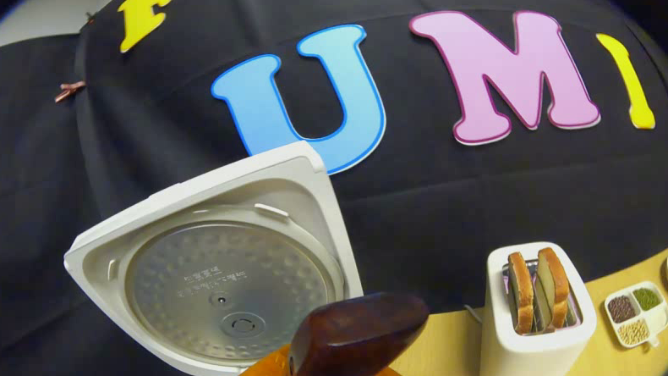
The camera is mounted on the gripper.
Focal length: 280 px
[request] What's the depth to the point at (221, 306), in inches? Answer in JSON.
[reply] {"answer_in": 8}
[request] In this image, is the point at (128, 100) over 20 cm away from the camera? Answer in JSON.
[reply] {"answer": true}
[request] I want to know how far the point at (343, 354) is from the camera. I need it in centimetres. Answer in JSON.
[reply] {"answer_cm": 6}
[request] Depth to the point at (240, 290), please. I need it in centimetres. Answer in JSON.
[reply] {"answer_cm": 19}
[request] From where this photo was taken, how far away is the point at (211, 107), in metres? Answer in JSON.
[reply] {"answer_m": 0.48}
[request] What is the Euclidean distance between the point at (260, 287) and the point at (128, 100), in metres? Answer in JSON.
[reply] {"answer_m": 0.58}
